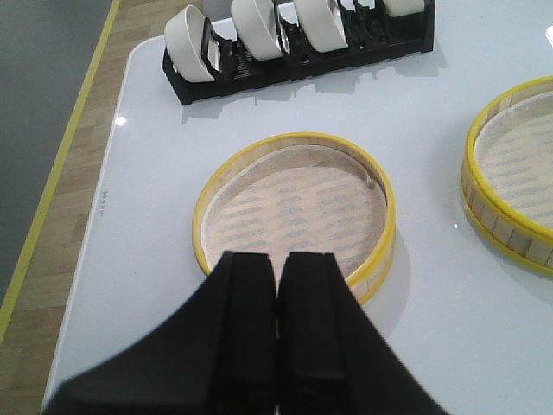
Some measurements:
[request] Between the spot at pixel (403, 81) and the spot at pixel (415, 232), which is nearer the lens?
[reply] The spot at pixel (415, 232) and the spot at pixel (403, 81) differ in depth, and the closer of them is the spot at pixel (415, 232).
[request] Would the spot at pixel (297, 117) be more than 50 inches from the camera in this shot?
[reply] No
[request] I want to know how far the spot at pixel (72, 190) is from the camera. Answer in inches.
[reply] The camera sees the spot at pixel (72, 190) at a depth of 75.5 inches.
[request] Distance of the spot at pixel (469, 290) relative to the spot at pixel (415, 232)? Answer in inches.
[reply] The spot at pixel (415, 232) and the spot at pixel (469, 290) are 3.2 inches apart.
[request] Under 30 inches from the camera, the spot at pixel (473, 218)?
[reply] Yes
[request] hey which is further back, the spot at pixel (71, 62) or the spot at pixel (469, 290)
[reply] Depth comparison of the spot at pixel (71, 62) and the spot at pixel (469, 290): the farther is the spot at pixel (71, 62).
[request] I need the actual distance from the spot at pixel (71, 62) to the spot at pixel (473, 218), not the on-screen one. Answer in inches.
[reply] The distance from the spot at pixel (71, 62) to the spot at pixel (473, 218) is 94.2 inches.
